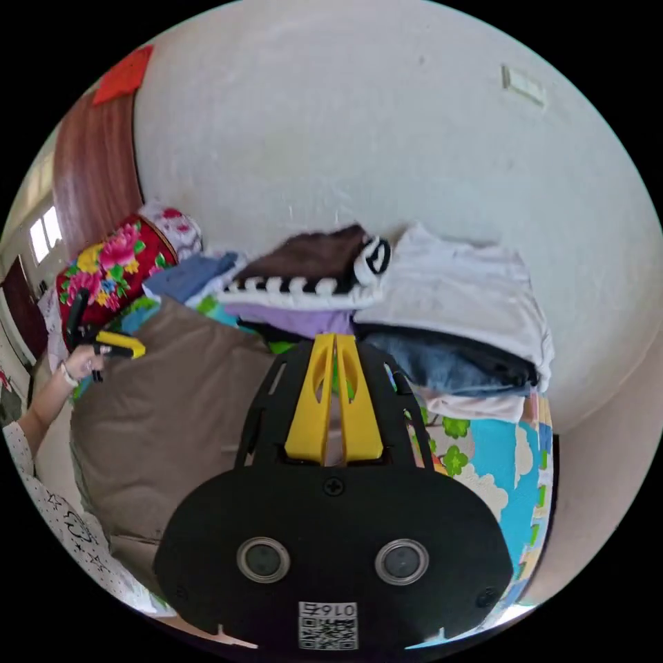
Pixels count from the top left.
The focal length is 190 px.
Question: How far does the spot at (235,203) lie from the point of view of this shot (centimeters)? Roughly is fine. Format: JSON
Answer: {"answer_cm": 69}

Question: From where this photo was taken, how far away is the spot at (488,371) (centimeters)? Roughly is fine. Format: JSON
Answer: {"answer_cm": 27}

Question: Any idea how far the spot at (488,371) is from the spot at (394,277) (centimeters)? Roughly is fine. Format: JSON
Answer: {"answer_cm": 25}

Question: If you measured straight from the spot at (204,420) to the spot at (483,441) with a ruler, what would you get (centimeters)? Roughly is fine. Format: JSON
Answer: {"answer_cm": 59}

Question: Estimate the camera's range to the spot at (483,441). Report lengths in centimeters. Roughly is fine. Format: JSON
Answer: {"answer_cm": 30}

